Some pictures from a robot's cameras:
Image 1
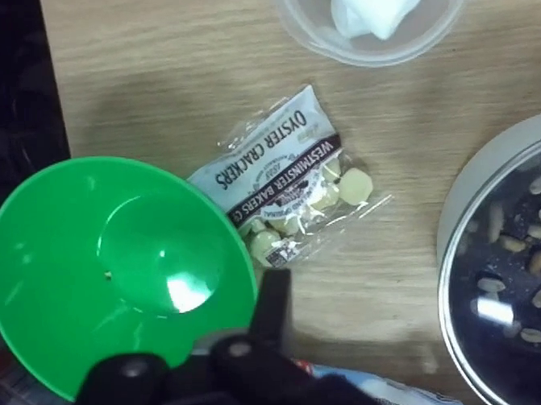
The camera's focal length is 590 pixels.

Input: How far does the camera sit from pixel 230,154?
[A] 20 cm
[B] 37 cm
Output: [B] 37 cm
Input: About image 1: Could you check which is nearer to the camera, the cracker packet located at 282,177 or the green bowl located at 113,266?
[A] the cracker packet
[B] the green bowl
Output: [A] the cracker packet
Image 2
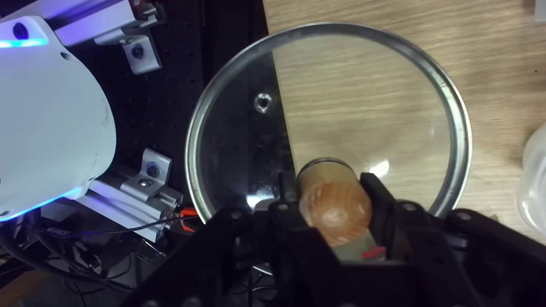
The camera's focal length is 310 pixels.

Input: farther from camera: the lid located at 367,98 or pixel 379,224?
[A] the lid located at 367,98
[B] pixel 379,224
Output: [A] the lid located at 367,98
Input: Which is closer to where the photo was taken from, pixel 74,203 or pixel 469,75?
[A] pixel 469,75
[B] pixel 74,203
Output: [A] pixel 469,75
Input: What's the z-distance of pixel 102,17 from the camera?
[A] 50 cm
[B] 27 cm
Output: [B] 27 cm
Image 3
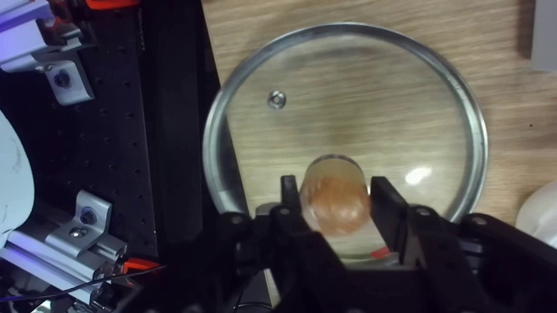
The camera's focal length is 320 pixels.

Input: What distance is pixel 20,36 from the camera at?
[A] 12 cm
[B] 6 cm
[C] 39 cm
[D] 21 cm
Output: [D] 21 cm
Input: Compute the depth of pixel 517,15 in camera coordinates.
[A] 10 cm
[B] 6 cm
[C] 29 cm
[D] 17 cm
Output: [D] 17 cm
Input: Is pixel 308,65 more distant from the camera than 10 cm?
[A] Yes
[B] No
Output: [A] Yes
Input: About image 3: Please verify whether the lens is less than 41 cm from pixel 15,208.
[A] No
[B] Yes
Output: [B] Yes
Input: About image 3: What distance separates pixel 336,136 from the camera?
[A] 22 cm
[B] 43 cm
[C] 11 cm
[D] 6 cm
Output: [A] 22 cm
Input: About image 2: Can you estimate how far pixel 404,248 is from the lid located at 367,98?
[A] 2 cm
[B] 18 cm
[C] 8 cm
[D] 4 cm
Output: [B] 18 cm
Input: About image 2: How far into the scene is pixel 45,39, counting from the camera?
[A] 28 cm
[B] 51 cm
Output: [A] 28 cm
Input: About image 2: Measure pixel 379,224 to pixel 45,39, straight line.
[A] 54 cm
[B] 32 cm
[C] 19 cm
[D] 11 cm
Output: [B] 32 cm
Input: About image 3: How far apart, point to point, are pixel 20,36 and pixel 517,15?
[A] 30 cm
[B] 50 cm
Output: [A] 30 cm
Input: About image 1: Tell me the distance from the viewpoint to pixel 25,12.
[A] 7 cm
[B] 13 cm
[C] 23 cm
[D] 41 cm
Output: [D] 41 cm
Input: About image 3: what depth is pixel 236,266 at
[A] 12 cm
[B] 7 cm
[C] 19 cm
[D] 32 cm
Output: [A] 12 cm
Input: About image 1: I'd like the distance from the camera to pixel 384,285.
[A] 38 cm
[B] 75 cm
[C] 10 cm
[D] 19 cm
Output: [A] 38 cm
